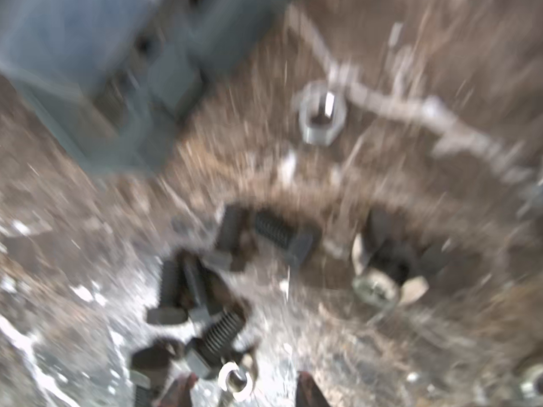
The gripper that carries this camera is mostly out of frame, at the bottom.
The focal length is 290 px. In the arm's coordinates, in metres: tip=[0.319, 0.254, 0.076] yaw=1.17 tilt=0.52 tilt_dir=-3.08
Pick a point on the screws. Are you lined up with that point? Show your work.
Screws: at (218, 334)
Where the gripper would land: (272, 326)
Offset right in the image ≈ -0.027 m
Offset up in the image ≈ -0.001 m
Image right, in the arm's axes = (cos(yaw), sin(yaw)) = (cos(1.17), sin(1.17)) = (0.390, 0.921)
Image up, in the arm's axes = (-sin(yaw), cos(yaw)) = (-0.921, 0.390)
Move = offset right × image right + offset up × image up = -0.027 × (0.390, 0.921) + (-0.001) × (-0.921, 0.390) = (-0.010, -0.025) m
Target = tip + move = (0.319, 0.254) + (-0.010, -0.025) = (0.309, 0.229) m
Length of the move = √((-0.010)² + (-0.025)²) = 0.027 m
Lined up (within 0.02 m)? 0.027 ≥ 0.02, so no
